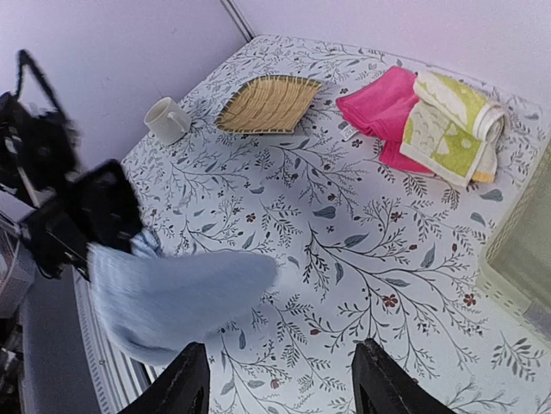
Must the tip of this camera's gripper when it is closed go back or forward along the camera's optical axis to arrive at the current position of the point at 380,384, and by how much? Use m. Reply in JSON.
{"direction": "back", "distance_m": 0.025}

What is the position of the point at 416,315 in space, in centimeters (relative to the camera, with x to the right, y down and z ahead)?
(14.9, 11.8, 27.6)

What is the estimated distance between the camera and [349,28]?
54.2 cm

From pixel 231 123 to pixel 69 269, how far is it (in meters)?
0.589

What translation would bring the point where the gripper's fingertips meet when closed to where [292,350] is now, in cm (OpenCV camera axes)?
(1.7, 11.8, 22.4)

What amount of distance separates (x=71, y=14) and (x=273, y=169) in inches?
28.70

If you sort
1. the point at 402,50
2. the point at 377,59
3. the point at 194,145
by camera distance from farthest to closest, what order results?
the point at 194,145
the point at 377,59
the point at 402,50

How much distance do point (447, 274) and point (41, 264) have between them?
382 mm

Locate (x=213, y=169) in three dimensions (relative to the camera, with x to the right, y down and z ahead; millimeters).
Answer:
(-123, -70, 562)

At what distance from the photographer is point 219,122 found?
1.909 feet

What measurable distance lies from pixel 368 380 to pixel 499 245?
0.280 m

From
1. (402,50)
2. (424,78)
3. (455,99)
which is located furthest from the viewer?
(402,50)

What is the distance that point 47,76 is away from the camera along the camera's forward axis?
598 mm

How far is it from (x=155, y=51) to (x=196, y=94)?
200mm

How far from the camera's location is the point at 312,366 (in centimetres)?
29.7

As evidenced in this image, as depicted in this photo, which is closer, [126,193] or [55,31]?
[126,193]

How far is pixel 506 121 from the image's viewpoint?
294 mm

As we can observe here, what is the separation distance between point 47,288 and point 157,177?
520 millimetres

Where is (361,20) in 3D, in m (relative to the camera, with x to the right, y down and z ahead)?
(0.170, -0.373, 0.496)

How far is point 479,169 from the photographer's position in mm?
301

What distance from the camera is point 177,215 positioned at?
0.540m

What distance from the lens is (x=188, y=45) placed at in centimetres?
80.5

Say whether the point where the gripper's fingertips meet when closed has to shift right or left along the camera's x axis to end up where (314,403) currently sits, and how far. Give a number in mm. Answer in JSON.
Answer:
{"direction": "right", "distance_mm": 40}

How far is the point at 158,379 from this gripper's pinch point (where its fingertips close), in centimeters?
4.3

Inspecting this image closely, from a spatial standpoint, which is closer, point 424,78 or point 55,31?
point 424,78

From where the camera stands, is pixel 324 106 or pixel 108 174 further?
pixel 324 106

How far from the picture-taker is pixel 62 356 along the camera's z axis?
494mm
